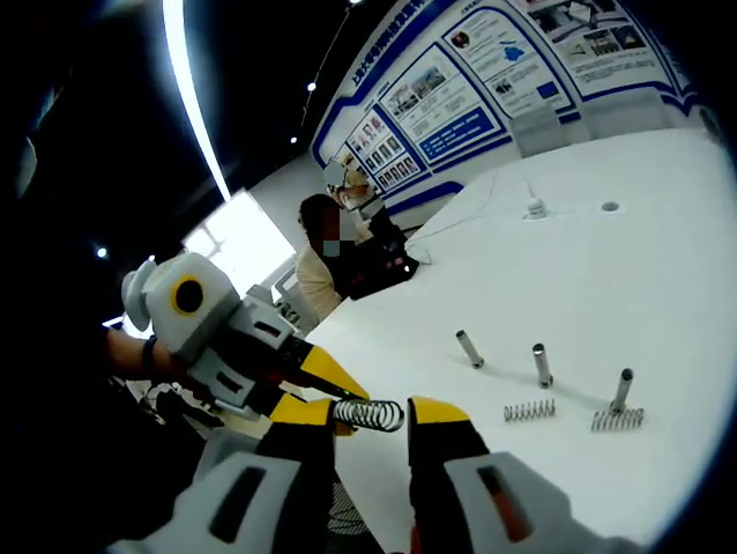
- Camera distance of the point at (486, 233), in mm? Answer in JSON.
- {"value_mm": 522}
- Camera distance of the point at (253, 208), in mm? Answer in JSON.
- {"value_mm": 4120}
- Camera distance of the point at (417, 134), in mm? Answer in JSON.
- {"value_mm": 2446}
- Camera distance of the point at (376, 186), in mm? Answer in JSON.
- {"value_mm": 3825}
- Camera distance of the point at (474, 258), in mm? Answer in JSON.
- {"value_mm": 471}
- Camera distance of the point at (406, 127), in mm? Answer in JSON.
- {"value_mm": 2466}
